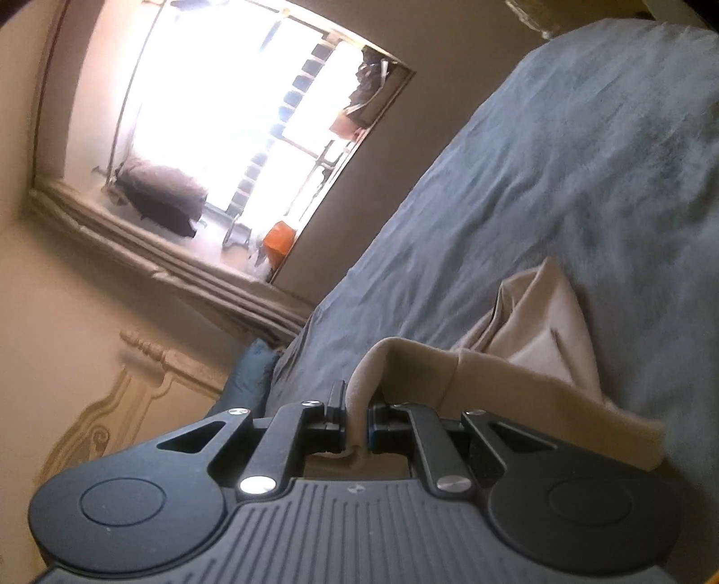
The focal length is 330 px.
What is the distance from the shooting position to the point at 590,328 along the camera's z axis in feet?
0.83

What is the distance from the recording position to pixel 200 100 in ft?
6.11

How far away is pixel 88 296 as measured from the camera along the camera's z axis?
5.150ft

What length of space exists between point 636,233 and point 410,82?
1332mm

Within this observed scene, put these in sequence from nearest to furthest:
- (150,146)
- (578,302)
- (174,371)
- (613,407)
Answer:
1. (613,407)
2. (578,302)
3. (174,371)
4. (150,146)

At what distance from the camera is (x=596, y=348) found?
0.24 m

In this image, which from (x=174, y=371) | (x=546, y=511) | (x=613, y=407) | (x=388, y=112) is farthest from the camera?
(x=174, y=371)

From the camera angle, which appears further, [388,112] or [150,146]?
[150,146]

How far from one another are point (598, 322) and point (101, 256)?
247.8 centimetres

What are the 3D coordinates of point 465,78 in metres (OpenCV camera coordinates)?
(0.464, -0.984, 1.141)

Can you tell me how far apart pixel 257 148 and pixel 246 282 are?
1.02 meters

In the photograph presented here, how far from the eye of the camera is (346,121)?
1.72 meters

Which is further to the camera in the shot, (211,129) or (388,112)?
(211,129)

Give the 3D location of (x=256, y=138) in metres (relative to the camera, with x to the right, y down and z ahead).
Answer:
(-0.721, -1.209, 2.103)

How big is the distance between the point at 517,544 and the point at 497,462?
25 mm

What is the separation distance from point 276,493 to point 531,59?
928mm

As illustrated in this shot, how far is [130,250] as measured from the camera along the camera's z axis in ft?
5.54

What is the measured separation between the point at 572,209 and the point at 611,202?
5.8cm

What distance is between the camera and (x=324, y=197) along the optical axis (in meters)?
1.65

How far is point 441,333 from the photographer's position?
47.1 cm

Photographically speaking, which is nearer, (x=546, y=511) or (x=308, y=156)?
(x=546, y=511)

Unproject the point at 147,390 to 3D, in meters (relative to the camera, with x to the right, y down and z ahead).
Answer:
(-1.112, 0.441, 1.490)

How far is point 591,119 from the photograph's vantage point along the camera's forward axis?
1.095 ft
